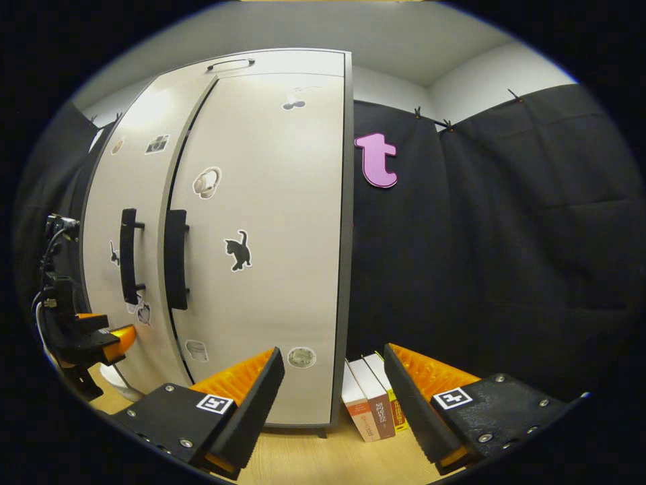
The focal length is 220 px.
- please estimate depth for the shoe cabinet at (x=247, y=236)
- roughly 260 mm
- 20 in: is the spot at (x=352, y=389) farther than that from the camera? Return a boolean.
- false
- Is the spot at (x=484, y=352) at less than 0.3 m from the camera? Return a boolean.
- false
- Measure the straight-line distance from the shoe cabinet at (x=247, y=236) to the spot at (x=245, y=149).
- roughly 141 mm
